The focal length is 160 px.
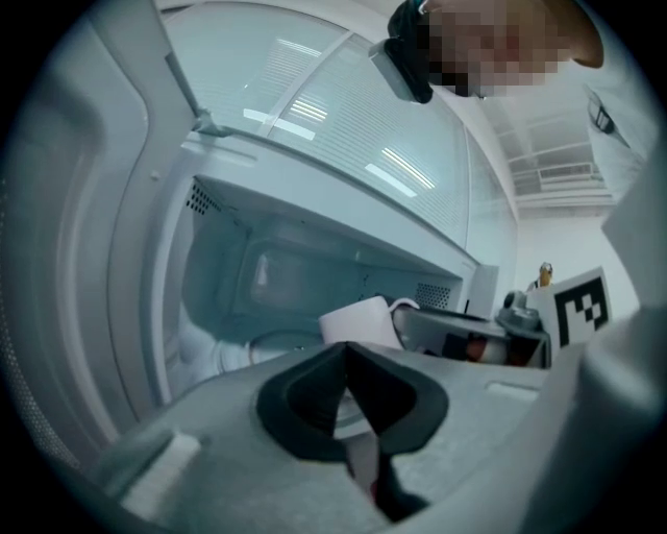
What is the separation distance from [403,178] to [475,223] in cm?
77.9

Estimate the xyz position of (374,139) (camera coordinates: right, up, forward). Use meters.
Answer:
(0.145, 0.487, 0.495)

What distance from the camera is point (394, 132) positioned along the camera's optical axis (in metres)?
0.54

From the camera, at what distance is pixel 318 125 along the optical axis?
0.40 meters

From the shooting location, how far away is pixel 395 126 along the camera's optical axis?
1.767 ft

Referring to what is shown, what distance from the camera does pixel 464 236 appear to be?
0.81 meters

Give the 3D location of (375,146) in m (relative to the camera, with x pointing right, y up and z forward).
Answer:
(0.147, 0.453, 0.499)

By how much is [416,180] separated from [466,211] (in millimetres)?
532

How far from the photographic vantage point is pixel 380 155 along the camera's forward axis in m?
0.51

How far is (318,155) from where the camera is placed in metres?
0.41

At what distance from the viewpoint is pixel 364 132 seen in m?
0.47

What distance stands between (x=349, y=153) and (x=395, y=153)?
0.23 meters

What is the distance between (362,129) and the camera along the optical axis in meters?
0.47

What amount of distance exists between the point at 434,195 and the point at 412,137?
1.003 ft

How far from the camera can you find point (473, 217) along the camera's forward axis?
2.828 feet

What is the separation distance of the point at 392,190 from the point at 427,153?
39.7 cm

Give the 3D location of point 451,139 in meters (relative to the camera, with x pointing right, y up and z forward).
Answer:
(0.790, 0.875, 0.752)
